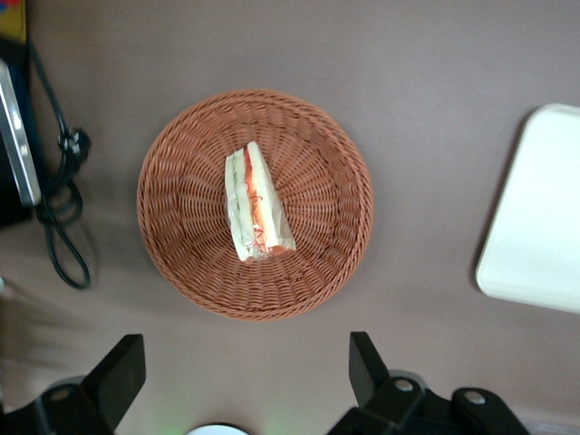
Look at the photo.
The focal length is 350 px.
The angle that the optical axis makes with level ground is 76°.
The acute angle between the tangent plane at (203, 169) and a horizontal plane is 5°.
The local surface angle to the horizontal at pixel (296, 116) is 62°.
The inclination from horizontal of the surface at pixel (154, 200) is 59°.
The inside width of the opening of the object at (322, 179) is 0.273 meters.
